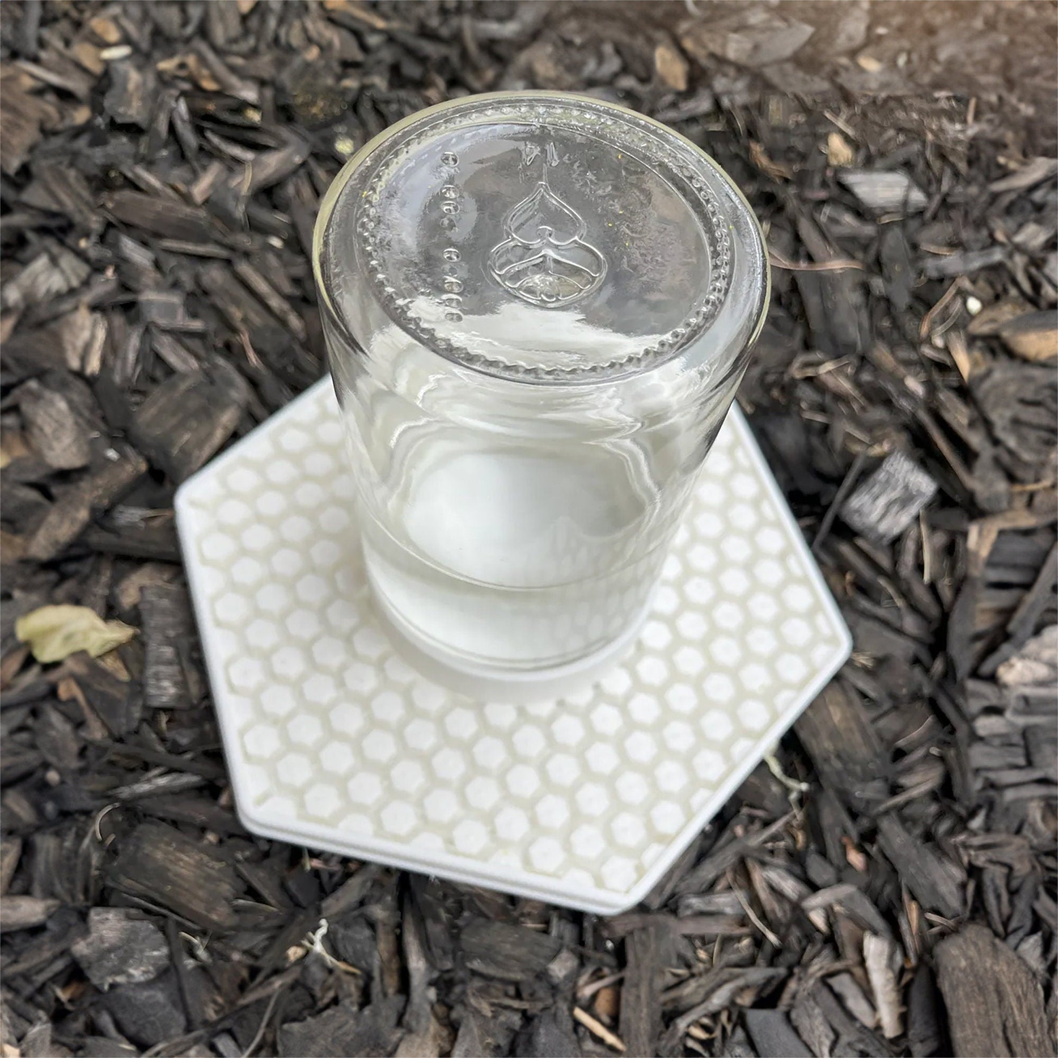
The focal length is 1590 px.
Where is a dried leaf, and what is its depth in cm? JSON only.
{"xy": [70, 632], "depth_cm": 40.1}
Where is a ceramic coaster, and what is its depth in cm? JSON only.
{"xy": [493, 755], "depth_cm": 37.0}
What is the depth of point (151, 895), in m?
0.372
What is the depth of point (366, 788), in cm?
36.3
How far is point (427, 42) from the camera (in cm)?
51.2
